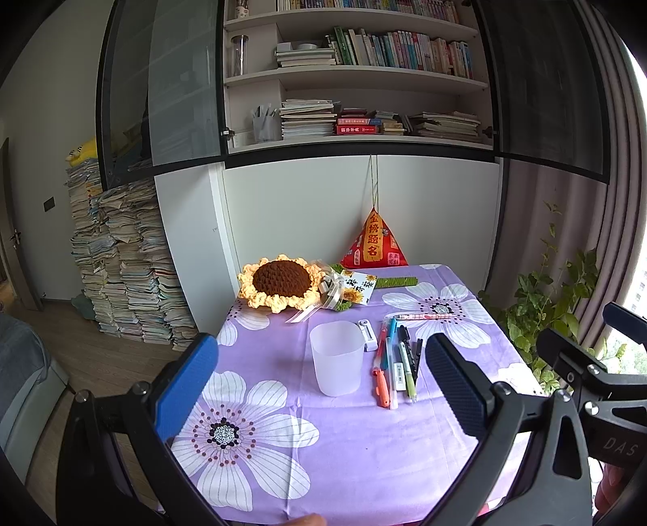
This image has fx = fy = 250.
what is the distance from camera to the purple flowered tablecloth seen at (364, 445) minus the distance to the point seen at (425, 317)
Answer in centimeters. -22.2 cm
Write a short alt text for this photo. Robot grippers face a table with a floral cloth, a cup, pens and a crocheted flower, below shelves of books.
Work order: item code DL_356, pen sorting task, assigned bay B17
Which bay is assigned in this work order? Bay B17
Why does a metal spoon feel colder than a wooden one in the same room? Metal conducts heat away from your hand faster than wood does.
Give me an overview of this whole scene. A table with a purple flowered cloth stands against a white cabinet, holding a translucent cup, a group of pens and a crocheted sunflower. Open shelves above are filled with books and papers, and a red triangular ornament hangs below them. Tall stacks of paper stand on the left, a leafy plant grows on the right, and black and blue gripper parts frame the view.
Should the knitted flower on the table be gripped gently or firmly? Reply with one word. Gently
